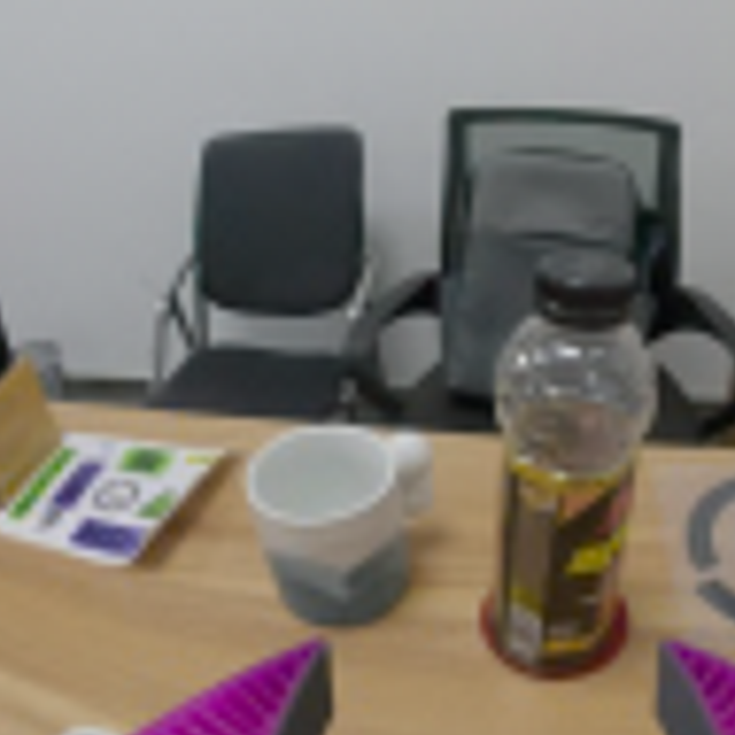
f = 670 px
### Work out how far pixel x=174, y=382 is from the camera's viewpoint. Report lengths in cm. No need to be exact. Reply in plain English.
The camera sees pixel x=174, y=382 at a depth of 140 cm.

### How far is pixel x=460, y=313 to pixel x=197, y=197 in cm? No need to be exact. Reply in plain English.
The segment joining pixel x=460, y=313 and pixel x=197, y=197 has a length of 71 cm.

### What depth would a depth sensor at the camera report for pixel x=197, y=197 in cm? No need to be exact. Reply in plain English.
The distance from the camera to pixel x=197, y=197 is 144 cm.

